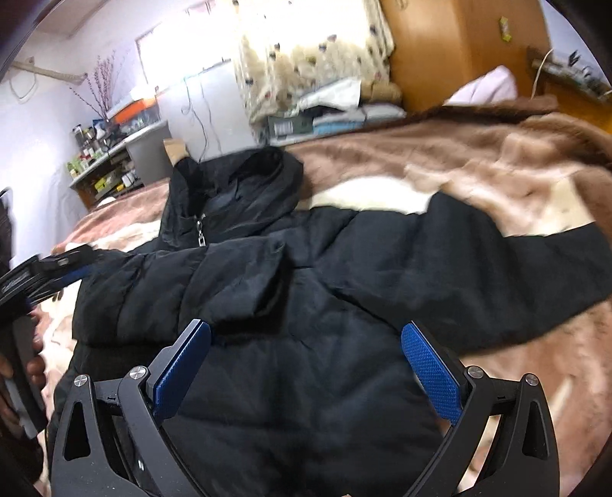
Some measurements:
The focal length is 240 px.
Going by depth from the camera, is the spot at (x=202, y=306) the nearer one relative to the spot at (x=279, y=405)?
no
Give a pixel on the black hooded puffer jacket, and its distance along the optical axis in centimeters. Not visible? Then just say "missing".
(x=306, y=344), 18.8 centimeters
